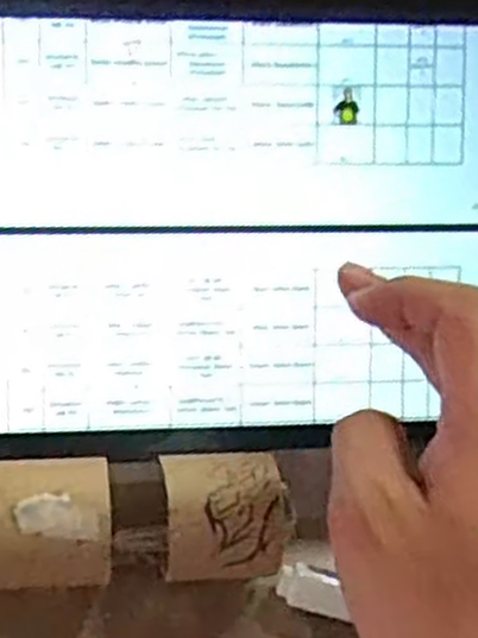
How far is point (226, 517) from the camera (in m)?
0.307
